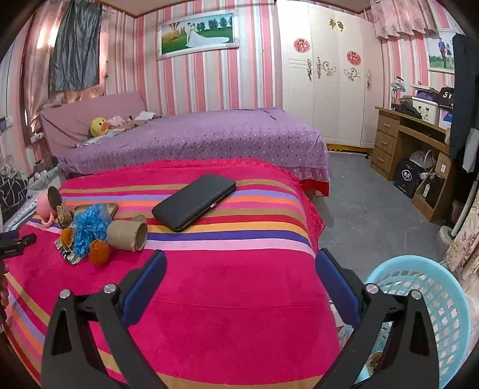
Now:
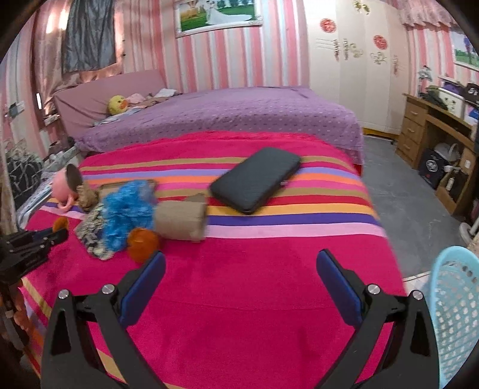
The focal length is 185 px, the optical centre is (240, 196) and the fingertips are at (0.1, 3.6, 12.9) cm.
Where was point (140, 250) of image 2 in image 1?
[96, 256]
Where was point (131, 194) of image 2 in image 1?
[93, 214]
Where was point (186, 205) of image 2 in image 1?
[130, 223]
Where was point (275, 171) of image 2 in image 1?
[207, 195]
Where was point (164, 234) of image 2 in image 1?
[114, 245]
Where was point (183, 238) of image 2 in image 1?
[127, 249]
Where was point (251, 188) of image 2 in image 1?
[183, 210]
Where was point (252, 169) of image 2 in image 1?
[187, 195]
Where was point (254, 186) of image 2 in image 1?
[185, 209]
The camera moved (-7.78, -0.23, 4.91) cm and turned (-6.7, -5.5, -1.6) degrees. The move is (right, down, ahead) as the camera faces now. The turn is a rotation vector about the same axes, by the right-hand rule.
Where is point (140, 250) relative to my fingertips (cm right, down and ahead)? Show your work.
Same point in image 1: (96, 256)
Lens distortion: too large to triangulate
Depth ≈ 16.4 cm
Right of the camera ≈ -10.2 cm
Down from the camera ≈ 5.6 cm
Offset = (right, down, depth) - fingertips = (-10.2, 5.6, 16.4) - (0.1, 3.6, 12.9) = (-10.3, 2.0, 3.5) cm
Is that point where the fingertips would close? no
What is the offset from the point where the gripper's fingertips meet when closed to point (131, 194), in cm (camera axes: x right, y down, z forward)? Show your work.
Same point in image 1: (93, 214)
Lens distortion: too large to triangulate
Depth ≈ 19.5 cm
Right of the camera ≈ -13.1 cm
Down from the camera ≈ -0.3 cm
Offset = (right, down, depth) - fingertips = (-13.1, -0.3, 19.5) - (0.1, 3.6, 12.9) = (-13.2, -3.9, 6.6) cm
Is that point where the fingertips would close? no
